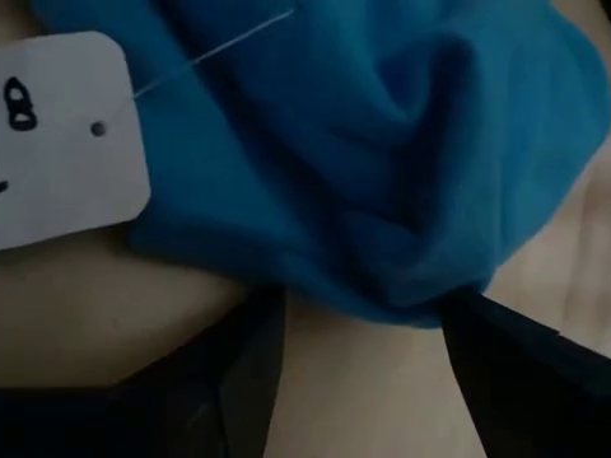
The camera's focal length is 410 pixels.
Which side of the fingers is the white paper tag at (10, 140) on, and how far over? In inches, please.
2.7 to the left
